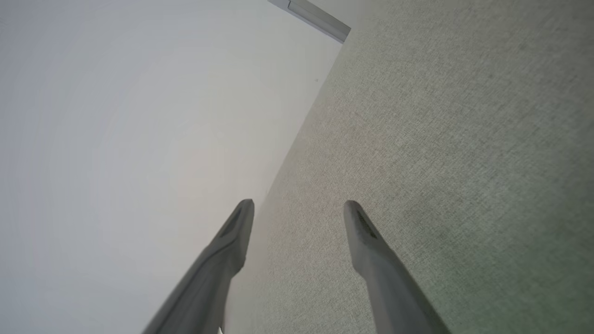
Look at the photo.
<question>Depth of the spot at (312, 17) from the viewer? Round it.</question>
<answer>53 cm</answer>
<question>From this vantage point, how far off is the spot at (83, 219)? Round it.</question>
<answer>65 cm</answer>
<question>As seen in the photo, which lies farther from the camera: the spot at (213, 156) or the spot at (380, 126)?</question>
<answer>the spot at (213, 156)</answer>
